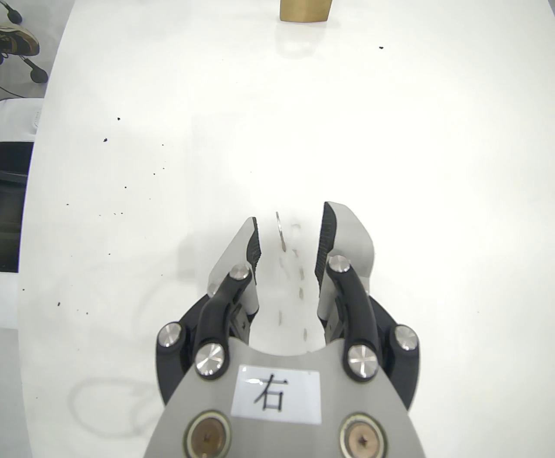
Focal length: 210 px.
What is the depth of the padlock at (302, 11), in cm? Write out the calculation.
Actual span ≈ 4.4 cm
Edge pixels: (279, 11), (329, 11)
Span in the image = 329 - 279 = 50 px
Distance = focal length * actual span / span in the image = 210 * 4.4 / 50 = 18.5 cm
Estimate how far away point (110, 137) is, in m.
0.157
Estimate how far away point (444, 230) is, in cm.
17.2
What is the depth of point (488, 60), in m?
0.196
